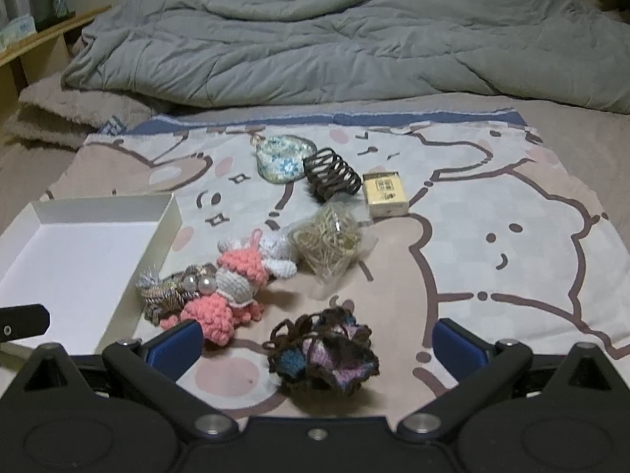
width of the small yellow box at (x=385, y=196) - 5 cm
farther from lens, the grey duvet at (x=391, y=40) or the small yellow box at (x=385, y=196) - The grey duvet
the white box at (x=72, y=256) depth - 44 cm
